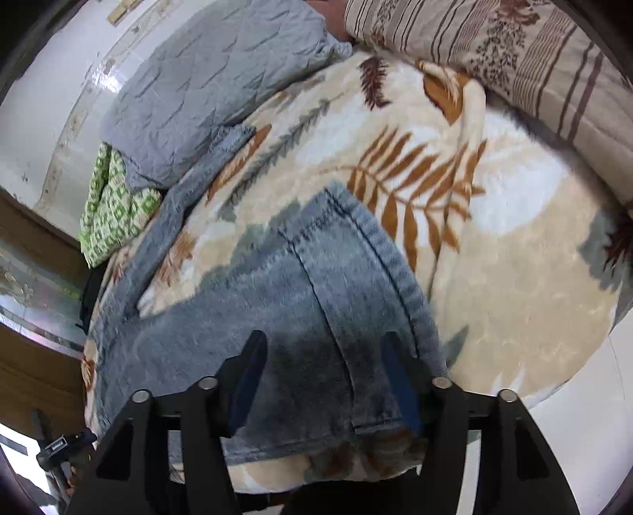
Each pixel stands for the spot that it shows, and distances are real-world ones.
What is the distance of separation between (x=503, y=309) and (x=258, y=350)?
5.22 inches

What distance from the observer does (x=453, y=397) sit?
6.4 cm

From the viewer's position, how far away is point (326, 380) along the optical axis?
0.13 metres

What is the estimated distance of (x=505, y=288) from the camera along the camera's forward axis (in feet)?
0.36

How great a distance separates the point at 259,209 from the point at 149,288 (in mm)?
256

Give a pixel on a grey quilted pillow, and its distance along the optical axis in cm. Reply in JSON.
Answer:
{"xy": [206, 79], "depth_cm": 36.7}

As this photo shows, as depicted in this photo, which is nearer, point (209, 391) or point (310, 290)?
point (209, 391)

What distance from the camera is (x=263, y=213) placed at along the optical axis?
0.25 metres

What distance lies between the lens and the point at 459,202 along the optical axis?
0.428ft

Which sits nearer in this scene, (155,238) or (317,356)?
(317,356)

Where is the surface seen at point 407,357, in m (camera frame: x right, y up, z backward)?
(0.035, -0.035, -0.091)

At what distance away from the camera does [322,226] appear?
0.18 meters

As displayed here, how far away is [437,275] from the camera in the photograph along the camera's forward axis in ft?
0.43

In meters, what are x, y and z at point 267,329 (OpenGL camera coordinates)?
(-0.037, -0.040, -0.162)

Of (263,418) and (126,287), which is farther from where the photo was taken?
(126,287)

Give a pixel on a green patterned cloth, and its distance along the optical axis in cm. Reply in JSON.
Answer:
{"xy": [115, 206], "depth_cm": 46.8}

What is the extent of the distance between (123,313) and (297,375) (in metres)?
0.40

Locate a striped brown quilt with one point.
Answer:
(514, 52)

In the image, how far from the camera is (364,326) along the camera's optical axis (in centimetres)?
13.8

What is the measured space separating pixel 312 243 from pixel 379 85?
266mm
